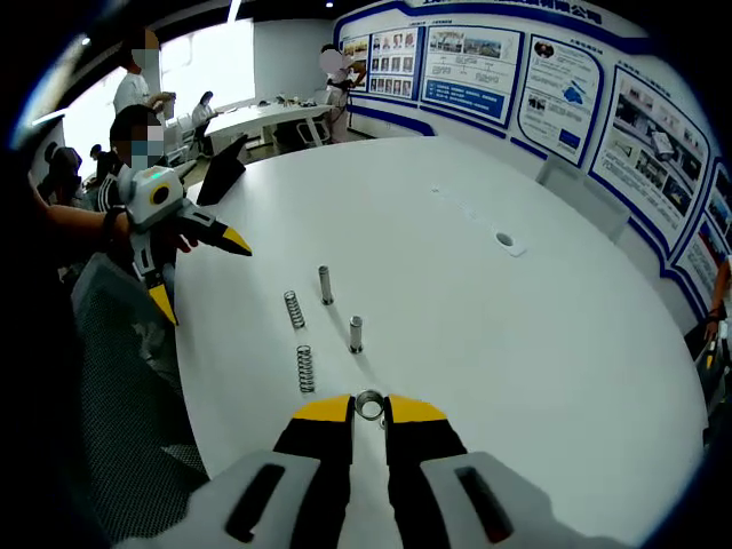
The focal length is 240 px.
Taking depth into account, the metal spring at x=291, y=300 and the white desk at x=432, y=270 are 215mm apart.
